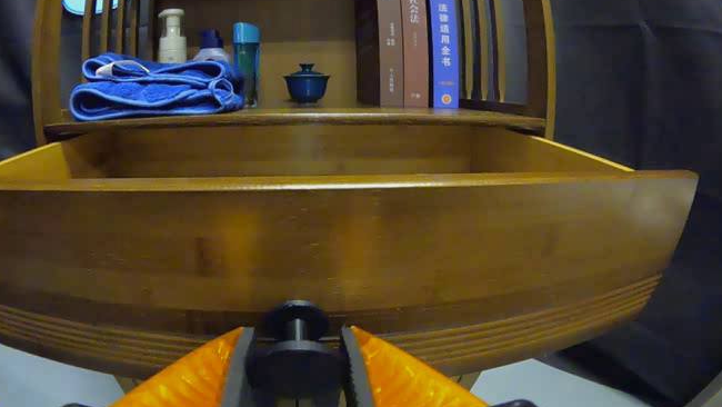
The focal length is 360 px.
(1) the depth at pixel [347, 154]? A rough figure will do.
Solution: Its depth is about 37 centimeters.
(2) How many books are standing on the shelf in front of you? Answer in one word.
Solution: Three
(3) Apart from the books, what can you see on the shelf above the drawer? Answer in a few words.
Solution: Blue towel, bottles, lidded cup
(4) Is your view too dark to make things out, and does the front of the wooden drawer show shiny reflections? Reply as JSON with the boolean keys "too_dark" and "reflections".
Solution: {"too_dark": false, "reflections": true}
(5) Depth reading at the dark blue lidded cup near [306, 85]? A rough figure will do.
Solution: Depth: 51 centimeters.
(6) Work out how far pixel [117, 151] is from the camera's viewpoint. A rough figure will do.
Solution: 33 centimeters or so.
